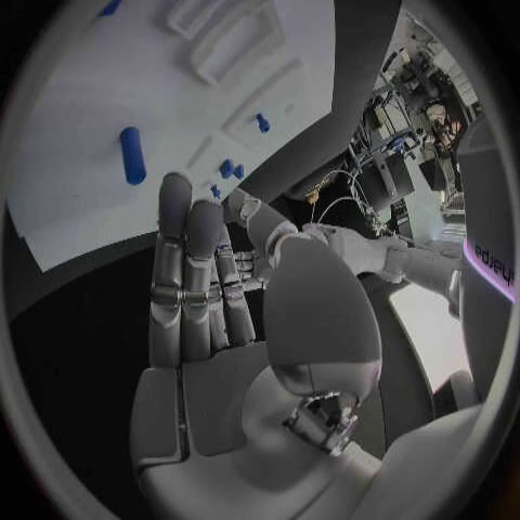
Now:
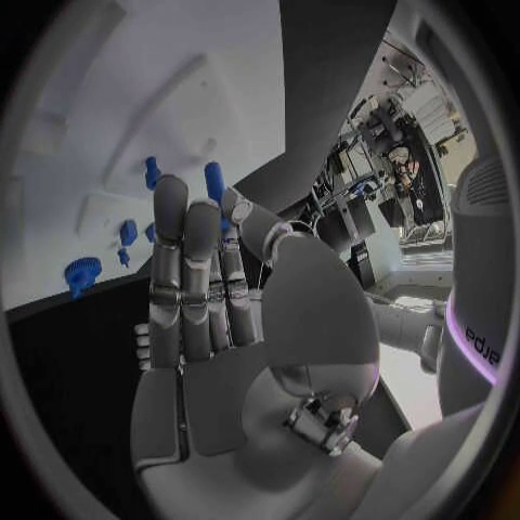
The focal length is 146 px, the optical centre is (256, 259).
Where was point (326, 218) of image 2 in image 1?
[364, 174]
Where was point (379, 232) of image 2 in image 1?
[419, 193]
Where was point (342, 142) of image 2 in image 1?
[377, 97]
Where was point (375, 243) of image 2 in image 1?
[415, 205]
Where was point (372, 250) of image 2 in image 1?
[412, 213]
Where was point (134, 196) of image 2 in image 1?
[237, 140]
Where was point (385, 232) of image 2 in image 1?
[426, 194]
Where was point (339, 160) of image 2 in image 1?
[375, 116]
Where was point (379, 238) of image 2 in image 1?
[420, 201]
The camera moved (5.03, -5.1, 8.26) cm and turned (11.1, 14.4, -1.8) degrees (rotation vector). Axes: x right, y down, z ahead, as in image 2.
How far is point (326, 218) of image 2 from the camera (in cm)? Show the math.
Match in image 1: (364, 174)
Lens distortion: too large to triangulate
Estimated depth ≈ 119.0 cm
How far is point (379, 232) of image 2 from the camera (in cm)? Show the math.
Match in image 1: (419, 193)
Lens distortion: too large to triangulate
Estimated depth ≈ 258.1 cm
